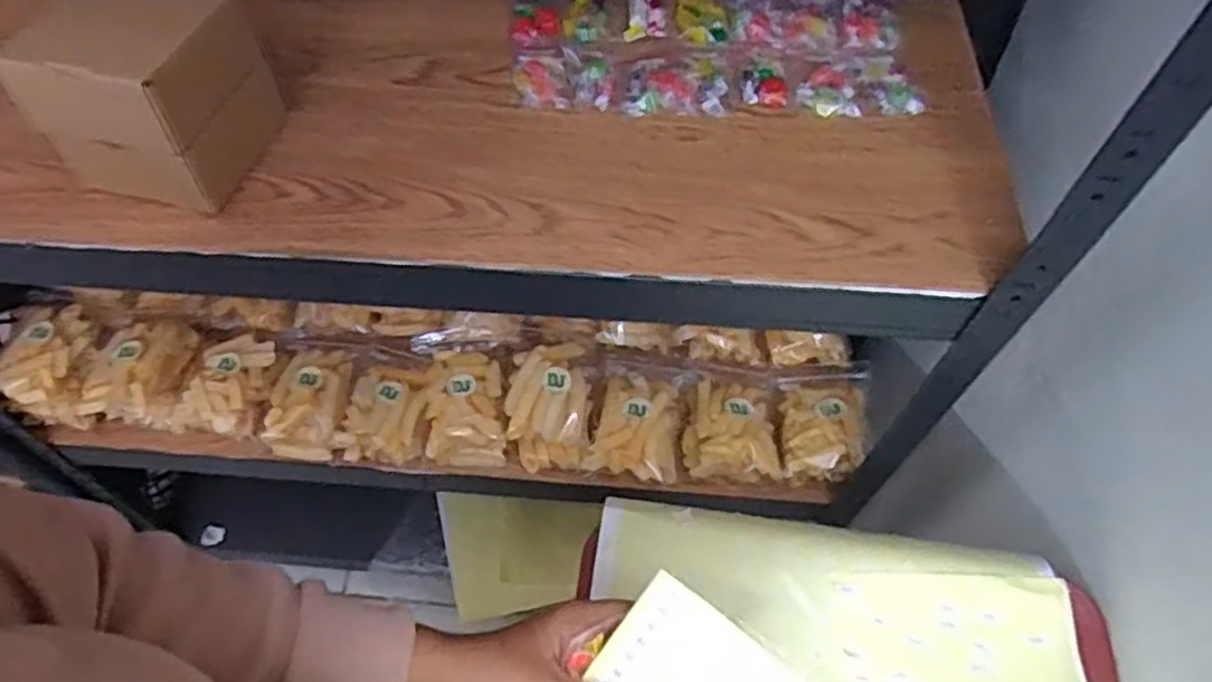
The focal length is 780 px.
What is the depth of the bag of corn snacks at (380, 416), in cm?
81.3
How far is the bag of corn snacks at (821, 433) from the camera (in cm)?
79.1
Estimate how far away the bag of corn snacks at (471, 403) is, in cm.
82.2
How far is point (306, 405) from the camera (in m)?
0.81
